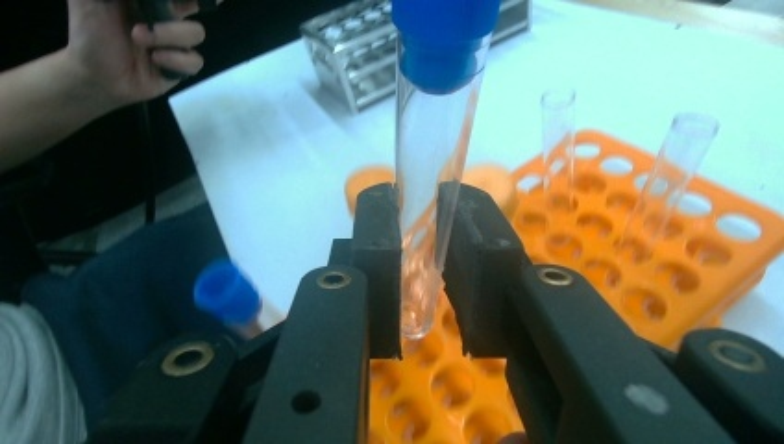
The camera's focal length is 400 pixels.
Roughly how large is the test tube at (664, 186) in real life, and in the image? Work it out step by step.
Physical size ≈ 7.1 cm
Edges: (631, 255), (700, 115)
Size in the image = sqrt((700 - 631)^2 + (255 - 115)^2) = 156 px
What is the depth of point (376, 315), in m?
0.079
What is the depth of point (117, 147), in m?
1.216
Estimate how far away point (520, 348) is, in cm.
7.5
